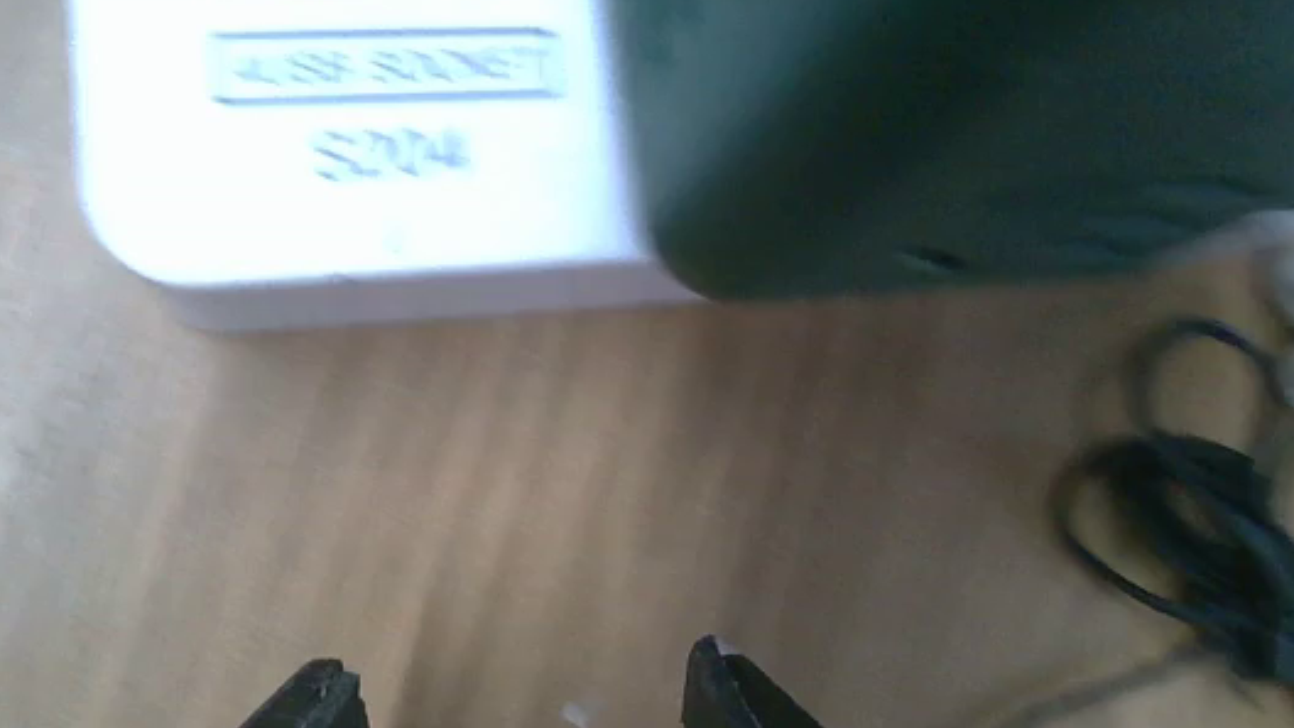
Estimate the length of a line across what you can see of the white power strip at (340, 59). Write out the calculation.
True span ≈ 5.3 cm
Opposite edges: (74, 78), (607, 41)
Apparent span = √((607 - 74)² + (78 - 41)²) = 534 px
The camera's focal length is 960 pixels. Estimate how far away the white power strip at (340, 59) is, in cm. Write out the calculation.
Distance = focal length · true span / apparent span = 960 · 5.3 / 534 = 9.5 cm
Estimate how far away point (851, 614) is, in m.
0.132
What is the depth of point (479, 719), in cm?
12.2
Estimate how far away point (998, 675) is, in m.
0.135
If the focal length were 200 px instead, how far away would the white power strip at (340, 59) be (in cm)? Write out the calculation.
Distance = focal length · true span / apparent span = 200 · 5.3 / 534 = 2.0 cm
